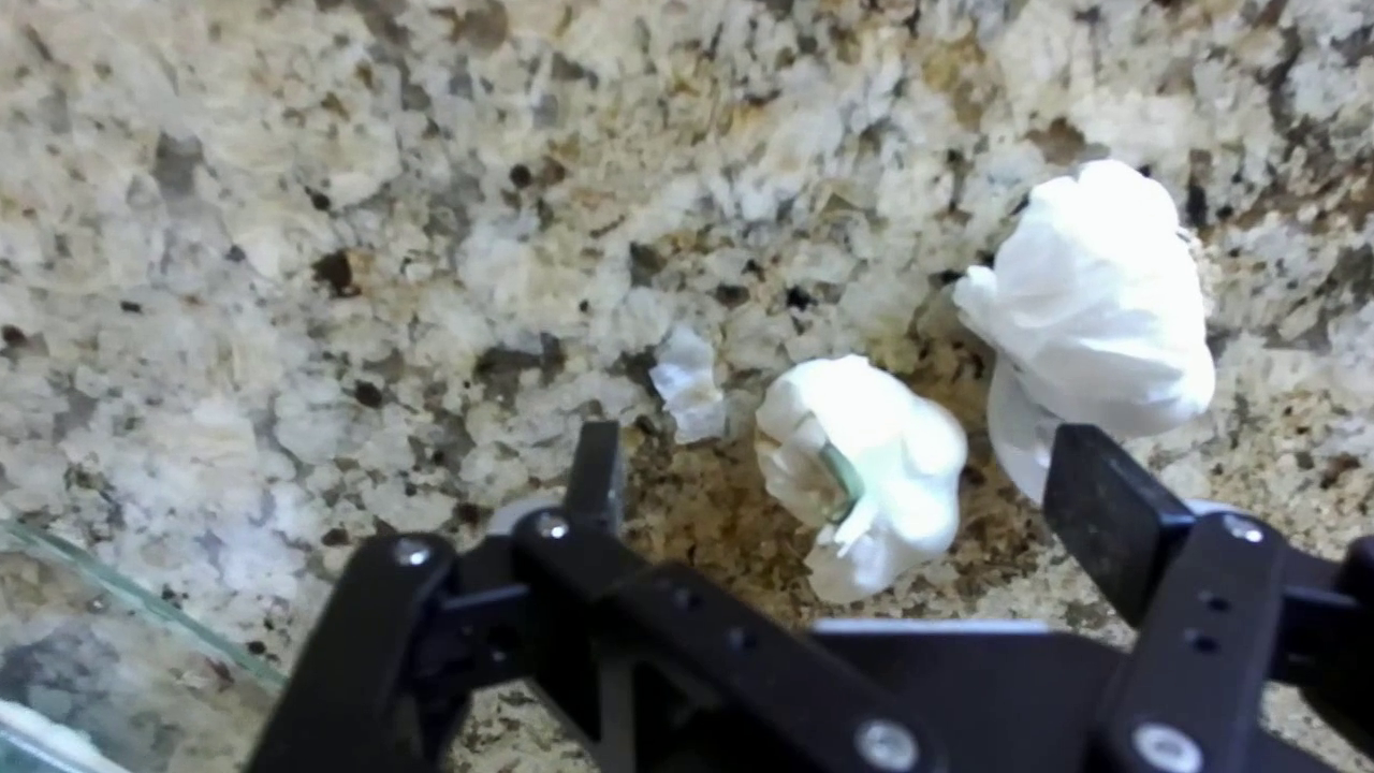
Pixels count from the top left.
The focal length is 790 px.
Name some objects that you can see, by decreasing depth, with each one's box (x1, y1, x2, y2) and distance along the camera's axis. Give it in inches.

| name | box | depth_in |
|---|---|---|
| clear glass container | [0, 521, 283, 773] | 8.0 |
| garlic skin piece | [648, 324, 727, 444] | 7.2 |
| garlic skin piece | [755, 355, 967, 603] | 6.0 |
| garlic skin piece | [953, 160, 1216, 504] | 5.6 |

